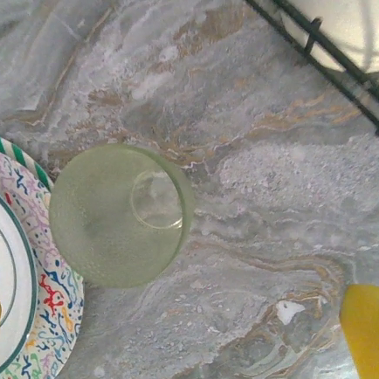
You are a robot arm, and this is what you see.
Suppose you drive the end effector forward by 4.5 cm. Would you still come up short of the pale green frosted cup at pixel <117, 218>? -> yes
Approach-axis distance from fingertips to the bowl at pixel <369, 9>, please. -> 14.1 cm
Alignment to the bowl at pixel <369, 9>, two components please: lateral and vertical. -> right: 11.1 cm and up: 7.3 cm
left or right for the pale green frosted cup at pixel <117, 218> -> left
